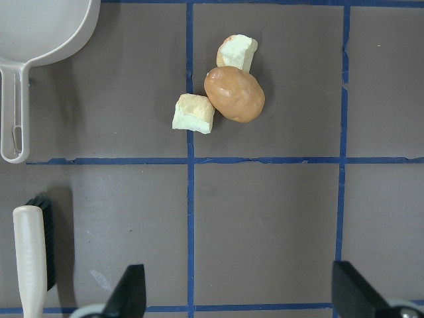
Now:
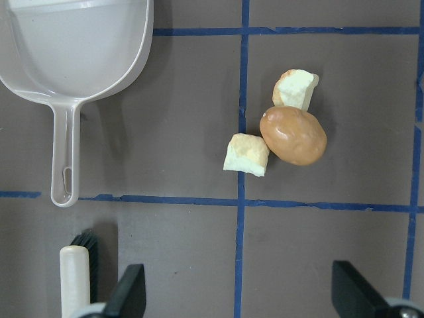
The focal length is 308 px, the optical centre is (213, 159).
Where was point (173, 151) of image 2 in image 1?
[124, 114]
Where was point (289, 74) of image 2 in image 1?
[230, 39]
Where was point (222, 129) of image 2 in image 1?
[170, 92]
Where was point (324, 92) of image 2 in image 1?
[263, 57]
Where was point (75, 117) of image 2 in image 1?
[23, 79]
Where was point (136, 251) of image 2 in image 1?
[92, 212]
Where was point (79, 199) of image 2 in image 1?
[32, 163]
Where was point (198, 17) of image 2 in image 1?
out of view
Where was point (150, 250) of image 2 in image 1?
[105, 210]
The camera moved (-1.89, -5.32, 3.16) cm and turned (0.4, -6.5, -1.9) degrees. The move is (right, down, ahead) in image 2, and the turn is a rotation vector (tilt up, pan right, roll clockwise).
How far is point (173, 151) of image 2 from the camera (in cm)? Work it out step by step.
Same point in image 1: (124, 114)
Lens distortion: small
Corrected for the turn = (124, 114) rotated by (-0.4, 6.5, 1.9) degrees = (162, 115)
Parallax in y = 115 - 151 = -36 px
Pixels from centre = 115 - 159 = -44 px
Depth = (focal length * move down - pixels from centre * move ahead) / parallax = (308 * (-5.32) - (-44) * 3.16) / (-36) = (-1638.56 - (-139.04)) / (-36) = -1499.52 / (-36) = 41.7 cm
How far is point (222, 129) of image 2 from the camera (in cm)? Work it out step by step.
Same point in image 1: (170, 92)
Lens distortion: small
Corrected for the turn = (170, 92) rotated by (-0.4, 6.5, 1.9) degrees = (207, 94)
Parallax in y = 94 - 129 = -35 px
Pixels from centre = 94 - 159 = -65 px
Depth = (focal length * move down - pixels from centre * move ahead) / parallax = (308 * (-5.32) - (-65) * 3.16) / (-35) = (-1638.56 - (-205.4)) / (-35) = -1433.16 / (-35) = 40.9 cm
